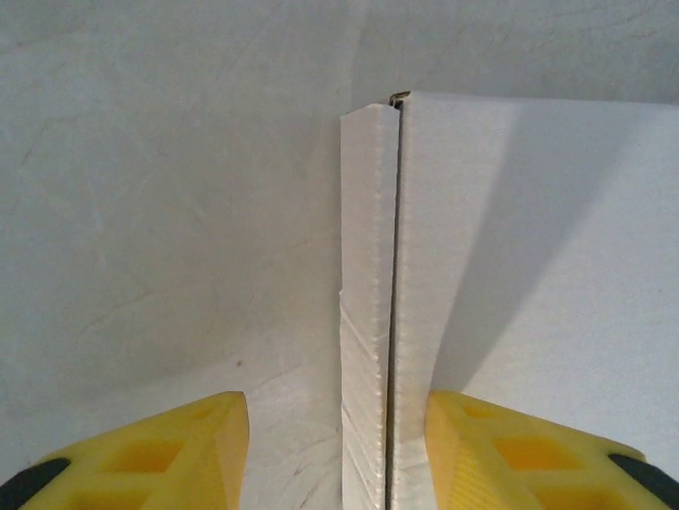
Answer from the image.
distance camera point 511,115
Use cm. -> Around 9.7 centimeters.
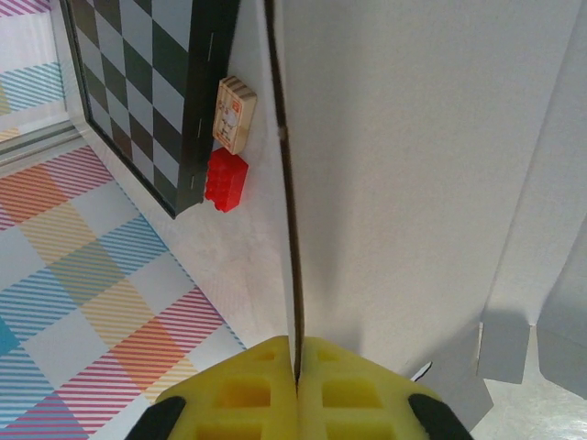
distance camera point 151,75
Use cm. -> Around 28.9 centimeters.
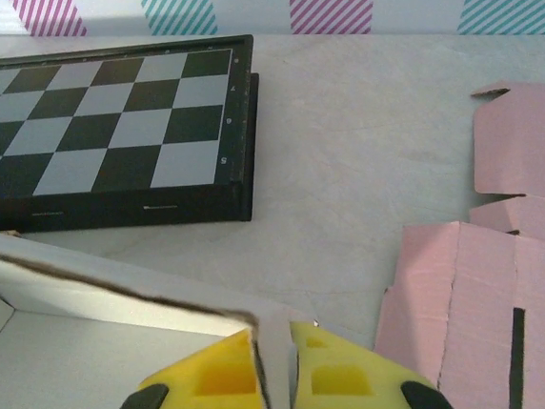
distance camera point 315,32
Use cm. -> Around 41.7 centimeters.
